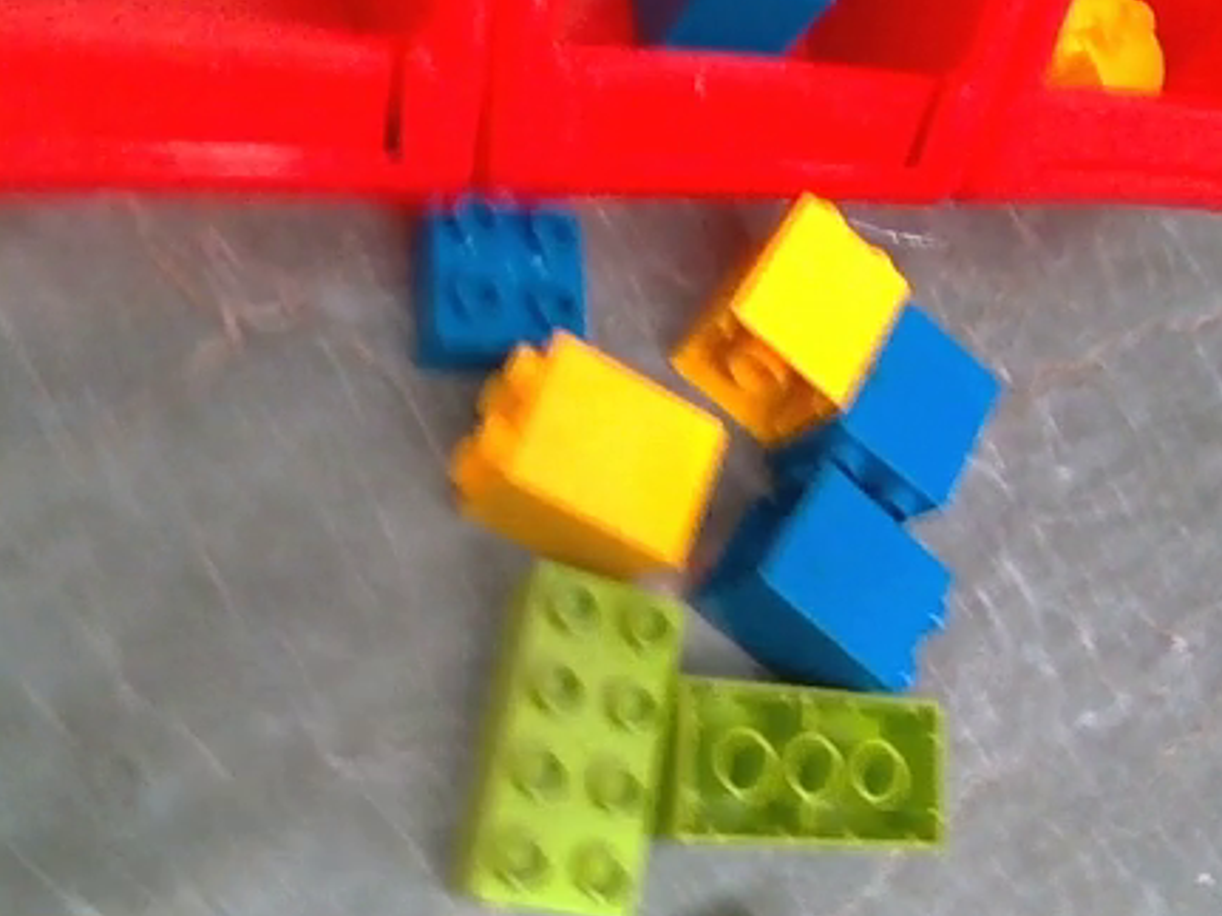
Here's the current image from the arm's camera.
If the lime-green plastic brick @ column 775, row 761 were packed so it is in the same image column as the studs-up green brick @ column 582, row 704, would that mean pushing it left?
yes

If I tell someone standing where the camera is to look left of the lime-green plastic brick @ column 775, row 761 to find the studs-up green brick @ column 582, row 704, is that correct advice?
yes

